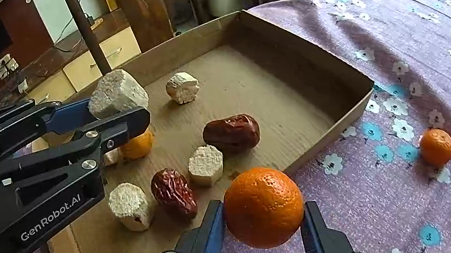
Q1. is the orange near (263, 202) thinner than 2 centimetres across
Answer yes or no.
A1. No

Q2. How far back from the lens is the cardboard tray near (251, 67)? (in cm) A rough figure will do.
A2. I'd estimate 30 centimetres.

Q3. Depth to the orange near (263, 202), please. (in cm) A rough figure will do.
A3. I'd say 10 centimetres.

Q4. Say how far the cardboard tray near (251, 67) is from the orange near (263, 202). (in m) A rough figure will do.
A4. Looks like 0.23 metres.

